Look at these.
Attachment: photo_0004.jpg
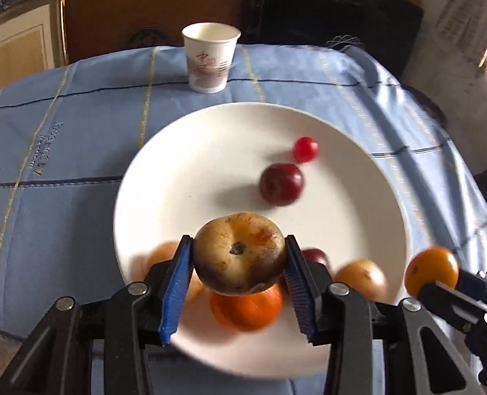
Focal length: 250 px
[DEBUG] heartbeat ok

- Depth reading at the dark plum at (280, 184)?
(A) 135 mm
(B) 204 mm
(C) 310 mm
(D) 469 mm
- (B) 204 mm
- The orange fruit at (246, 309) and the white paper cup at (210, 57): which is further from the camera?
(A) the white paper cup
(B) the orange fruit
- (A) the white paper cup
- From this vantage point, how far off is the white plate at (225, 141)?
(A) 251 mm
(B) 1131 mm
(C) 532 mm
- (A) 251 mm
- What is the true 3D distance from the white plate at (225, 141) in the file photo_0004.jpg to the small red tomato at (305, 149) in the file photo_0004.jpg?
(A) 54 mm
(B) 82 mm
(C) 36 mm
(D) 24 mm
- (B) 82 mm
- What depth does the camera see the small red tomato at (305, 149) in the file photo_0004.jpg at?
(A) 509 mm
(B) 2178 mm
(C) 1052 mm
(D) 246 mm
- (D) 246 mm
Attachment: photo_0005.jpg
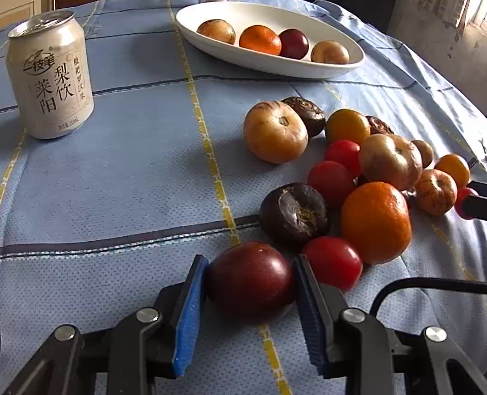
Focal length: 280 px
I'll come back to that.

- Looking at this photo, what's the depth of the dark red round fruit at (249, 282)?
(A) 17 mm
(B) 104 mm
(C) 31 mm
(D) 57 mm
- (B) 104 mm
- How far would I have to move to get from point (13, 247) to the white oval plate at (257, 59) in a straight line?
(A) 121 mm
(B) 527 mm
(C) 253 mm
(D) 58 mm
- (C) 253 mm
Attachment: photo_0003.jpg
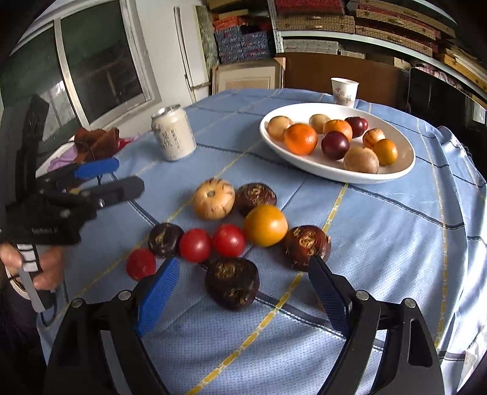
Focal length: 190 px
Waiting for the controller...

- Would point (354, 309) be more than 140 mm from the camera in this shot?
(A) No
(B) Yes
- (A) No
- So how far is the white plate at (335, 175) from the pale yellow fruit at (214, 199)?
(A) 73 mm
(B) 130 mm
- (B) 130 mm
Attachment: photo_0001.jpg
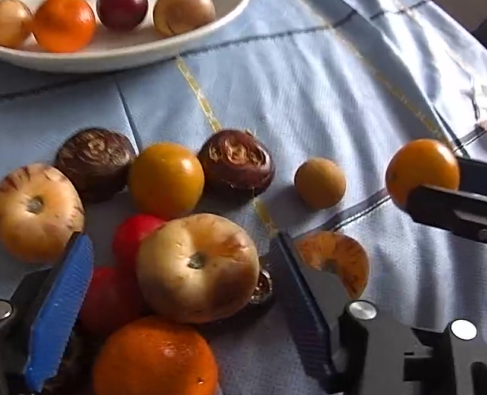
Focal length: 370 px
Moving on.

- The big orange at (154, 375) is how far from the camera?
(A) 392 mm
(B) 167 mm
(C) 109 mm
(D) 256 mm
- (C) 109 mm
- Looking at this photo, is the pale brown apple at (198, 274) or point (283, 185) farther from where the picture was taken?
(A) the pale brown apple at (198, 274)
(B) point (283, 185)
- (B) point (283, 185)
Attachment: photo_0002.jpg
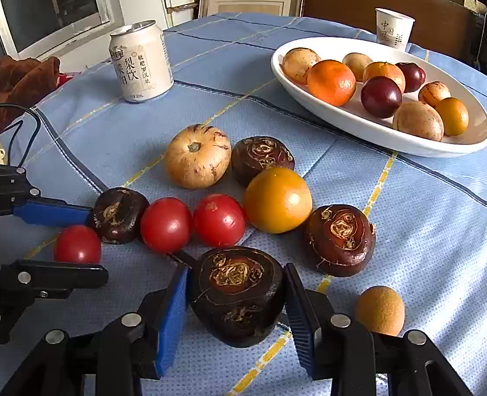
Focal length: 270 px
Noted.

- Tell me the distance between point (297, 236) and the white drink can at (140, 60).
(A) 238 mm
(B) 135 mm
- (A) 238 mm
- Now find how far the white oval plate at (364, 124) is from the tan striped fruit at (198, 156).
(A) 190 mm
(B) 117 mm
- (B) 117 mm
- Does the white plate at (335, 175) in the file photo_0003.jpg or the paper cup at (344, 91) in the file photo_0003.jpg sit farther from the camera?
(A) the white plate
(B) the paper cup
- (B) the paper cup
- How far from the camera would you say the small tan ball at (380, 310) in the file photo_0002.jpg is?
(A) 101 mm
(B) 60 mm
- (A) 101 mm
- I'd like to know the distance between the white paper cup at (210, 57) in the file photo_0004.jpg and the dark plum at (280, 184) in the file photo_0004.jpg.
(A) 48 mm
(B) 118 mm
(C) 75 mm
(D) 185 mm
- (D) 185 mm
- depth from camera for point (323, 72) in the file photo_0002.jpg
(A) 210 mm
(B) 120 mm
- (A) 210 mm
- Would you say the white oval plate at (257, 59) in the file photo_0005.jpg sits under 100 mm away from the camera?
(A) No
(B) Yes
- (A) No
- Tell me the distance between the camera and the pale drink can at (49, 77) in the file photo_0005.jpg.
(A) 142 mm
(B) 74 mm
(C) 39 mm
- (A) 142 mm
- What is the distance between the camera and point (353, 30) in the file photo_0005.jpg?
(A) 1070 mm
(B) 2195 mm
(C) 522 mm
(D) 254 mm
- (C) 522 mm
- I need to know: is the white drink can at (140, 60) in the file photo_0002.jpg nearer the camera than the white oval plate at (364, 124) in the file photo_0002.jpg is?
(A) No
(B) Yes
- (A) No
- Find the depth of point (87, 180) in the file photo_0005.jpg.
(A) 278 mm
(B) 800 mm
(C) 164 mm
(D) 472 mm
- (C) 164 mm
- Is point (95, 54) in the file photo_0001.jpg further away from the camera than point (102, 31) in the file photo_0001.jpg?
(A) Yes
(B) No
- (B) No
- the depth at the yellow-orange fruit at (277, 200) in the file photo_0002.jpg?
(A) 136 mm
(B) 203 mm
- (A) 136 mm
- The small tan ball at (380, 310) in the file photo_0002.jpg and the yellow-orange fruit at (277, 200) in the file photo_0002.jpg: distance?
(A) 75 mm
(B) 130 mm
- (A) 75 mm
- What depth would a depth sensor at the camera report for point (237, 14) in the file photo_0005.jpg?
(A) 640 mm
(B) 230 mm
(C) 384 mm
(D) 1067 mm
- (C) 384 mm
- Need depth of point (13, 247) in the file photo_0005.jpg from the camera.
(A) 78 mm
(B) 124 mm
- (B) 124 mm
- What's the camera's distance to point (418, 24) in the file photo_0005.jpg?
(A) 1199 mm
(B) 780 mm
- (A) 1199 mm
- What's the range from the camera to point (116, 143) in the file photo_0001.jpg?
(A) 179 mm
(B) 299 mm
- (A) 179 mm
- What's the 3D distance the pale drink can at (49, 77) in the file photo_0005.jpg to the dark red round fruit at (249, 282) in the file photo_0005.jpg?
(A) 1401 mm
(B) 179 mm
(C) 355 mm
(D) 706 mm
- (B) 179 mm
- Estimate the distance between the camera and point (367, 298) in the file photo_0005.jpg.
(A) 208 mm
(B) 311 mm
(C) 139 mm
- (C) 139 mm
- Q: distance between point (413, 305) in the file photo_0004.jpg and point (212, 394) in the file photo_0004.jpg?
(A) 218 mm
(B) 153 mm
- (B) 153 mm
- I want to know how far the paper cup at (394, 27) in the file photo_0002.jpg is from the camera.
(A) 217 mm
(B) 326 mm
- (B) 326 mm
